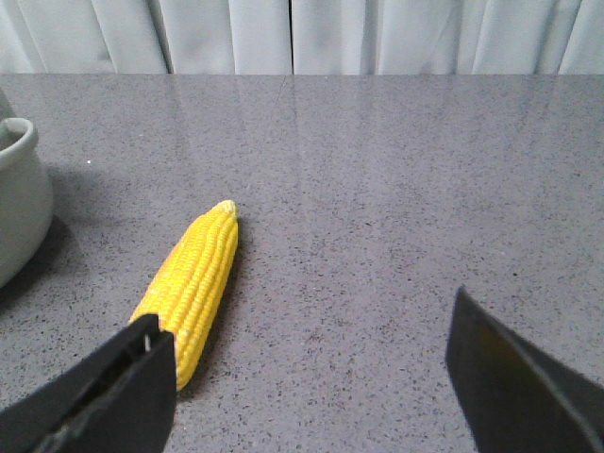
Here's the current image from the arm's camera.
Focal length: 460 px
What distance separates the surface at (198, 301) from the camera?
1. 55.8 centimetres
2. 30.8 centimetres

2

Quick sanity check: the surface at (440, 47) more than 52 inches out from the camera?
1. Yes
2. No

2

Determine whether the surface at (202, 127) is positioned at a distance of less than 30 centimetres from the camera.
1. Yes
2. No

2

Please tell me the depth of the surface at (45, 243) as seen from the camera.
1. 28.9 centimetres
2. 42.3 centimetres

2

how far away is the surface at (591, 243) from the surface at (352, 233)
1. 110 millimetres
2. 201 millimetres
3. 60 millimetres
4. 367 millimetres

2

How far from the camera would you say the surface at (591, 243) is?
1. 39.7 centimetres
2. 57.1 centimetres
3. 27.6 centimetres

1

